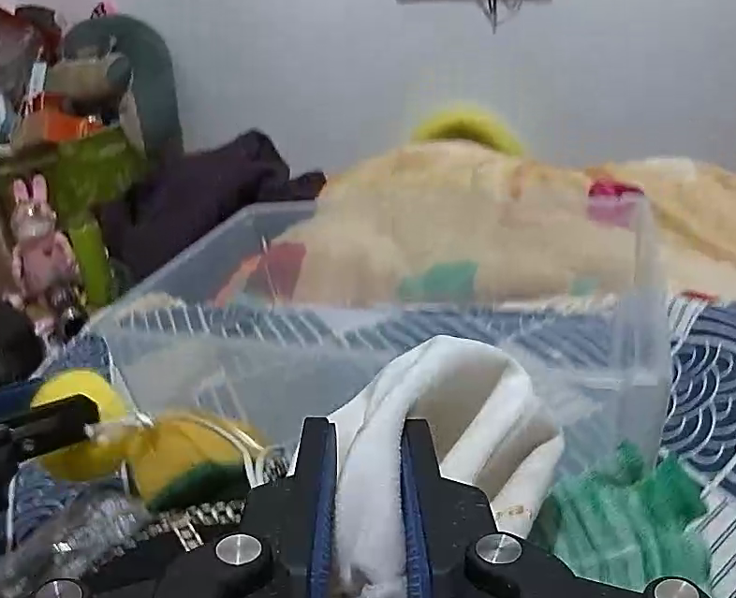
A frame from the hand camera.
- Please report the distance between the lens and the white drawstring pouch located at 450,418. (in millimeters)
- It's 129 millimeters away.
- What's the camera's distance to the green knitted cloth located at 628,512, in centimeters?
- Roughly 14.1 centimeters.
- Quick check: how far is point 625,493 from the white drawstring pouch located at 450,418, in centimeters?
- approx 6.4 centimeters
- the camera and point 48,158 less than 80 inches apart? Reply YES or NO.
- YES
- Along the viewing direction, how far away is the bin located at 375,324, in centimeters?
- Roughly 36.4 centimeters from the viewpoint.
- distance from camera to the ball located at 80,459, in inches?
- About 8.1 inches.
